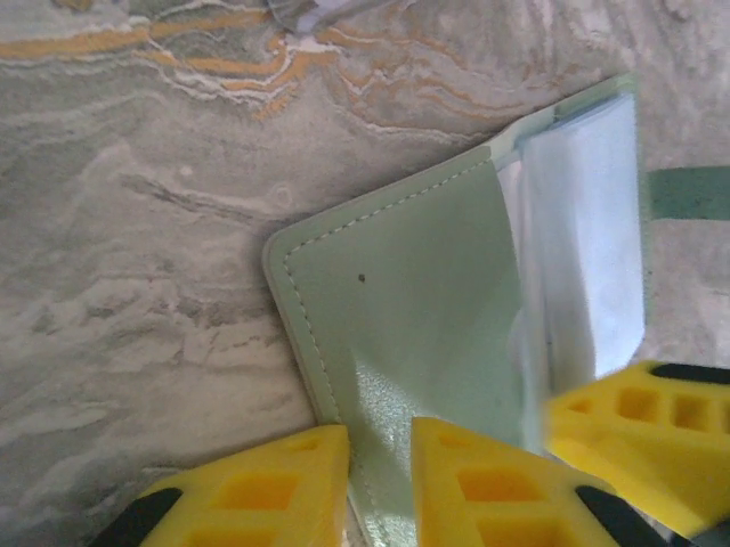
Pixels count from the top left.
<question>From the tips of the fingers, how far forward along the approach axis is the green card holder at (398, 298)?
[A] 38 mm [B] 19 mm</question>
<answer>B</answer>
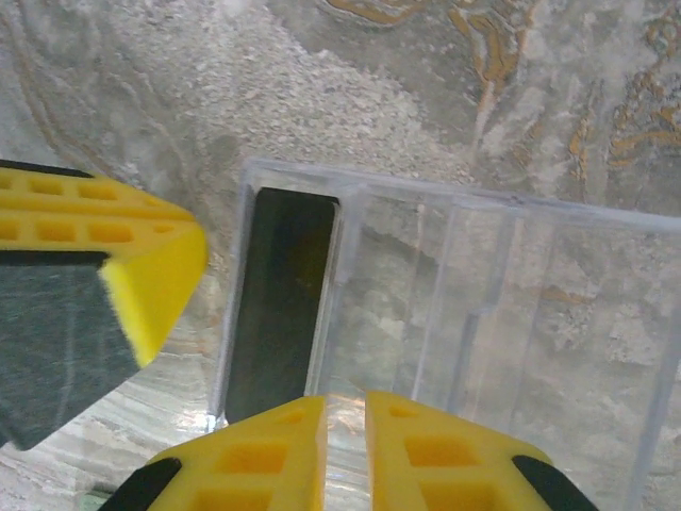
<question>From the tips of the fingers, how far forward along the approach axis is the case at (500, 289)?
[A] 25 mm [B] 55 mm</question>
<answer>B</answer>
